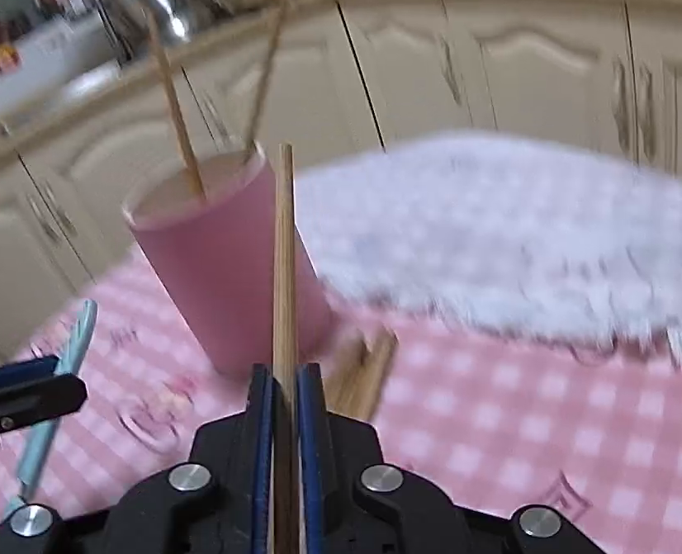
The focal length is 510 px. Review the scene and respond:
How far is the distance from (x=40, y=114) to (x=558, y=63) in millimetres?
1066

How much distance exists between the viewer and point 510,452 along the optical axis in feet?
0.671

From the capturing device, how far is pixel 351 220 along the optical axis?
1.284 feet

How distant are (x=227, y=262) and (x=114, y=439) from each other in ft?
0.448

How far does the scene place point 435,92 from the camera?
107.2 cm

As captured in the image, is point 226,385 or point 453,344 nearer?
point 453,344

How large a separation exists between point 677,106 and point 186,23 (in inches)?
45.41

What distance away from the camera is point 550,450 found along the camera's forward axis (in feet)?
0.651

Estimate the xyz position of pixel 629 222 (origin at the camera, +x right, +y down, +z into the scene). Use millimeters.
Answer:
(186, -32, 288)

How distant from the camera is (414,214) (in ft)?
1.214

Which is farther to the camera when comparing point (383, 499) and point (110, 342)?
point (110, 342)

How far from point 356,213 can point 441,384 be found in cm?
18.5

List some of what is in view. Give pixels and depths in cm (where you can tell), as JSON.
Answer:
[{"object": "cup", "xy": [224, 272], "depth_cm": 24.7}, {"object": "white fluffy cloth", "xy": [530, 239], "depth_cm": 30.7}, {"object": "single wooden chopstick", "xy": [285, 289]}]

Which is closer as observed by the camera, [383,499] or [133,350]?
[383,499]

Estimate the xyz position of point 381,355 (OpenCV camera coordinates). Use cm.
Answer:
(2.2, 4.2, 27.2)

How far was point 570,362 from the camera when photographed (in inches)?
9.04

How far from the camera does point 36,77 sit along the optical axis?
138.8 centimetres

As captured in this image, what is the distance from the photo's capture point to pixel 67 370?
207 millimetres
